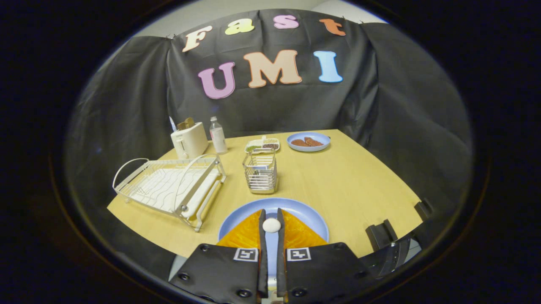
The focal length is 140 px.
1. How far away does the point at (322, 196) sit from the point where this was shot (m)?
Approx. 0.326 m
2. Does the point at (342, 139) appear closer to the camera than the point at (226, 85) in this picture? Write 1 for yes and 0 for no.
1
3. Check if the point at (378, 215) is closer to camera than the point at (346, 159). Write 1 for yes and 0 for no.
1
4. From the camera, how far is the point at (229, 147) (m)?
Approx. 0.720 m
5. Is the point at (166, 169) less than 1 m from the camera? Write 1 for yes and 0 for no.
1
